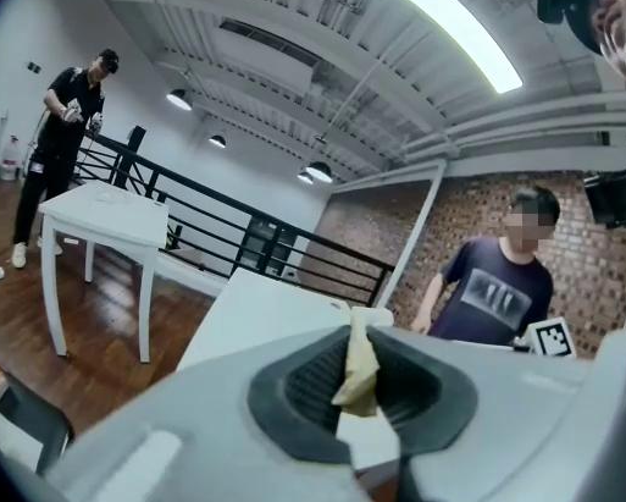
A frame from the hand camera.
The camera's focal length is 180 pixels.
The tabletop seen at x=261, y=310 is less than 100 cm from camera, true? Yes.
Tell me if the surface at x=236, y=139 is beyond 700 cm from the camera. No.
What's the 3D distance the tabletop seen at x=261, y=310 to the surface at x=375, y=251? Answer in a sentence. Measured point to point, the tabletop seen at x=261, y=310 and the surface at x=375, y=251 are 247 cm apart.
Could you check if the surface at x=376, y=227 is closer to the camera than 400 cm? Yes.
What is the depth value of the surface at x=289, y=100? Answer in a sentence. In camera coordinates, the surface at x=289, y=100 has a depth of 273 cm.
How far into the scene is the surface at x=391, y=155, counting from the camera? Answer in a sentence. The picture puts the surface at x=391, y=155 at a depth of 306 cm.
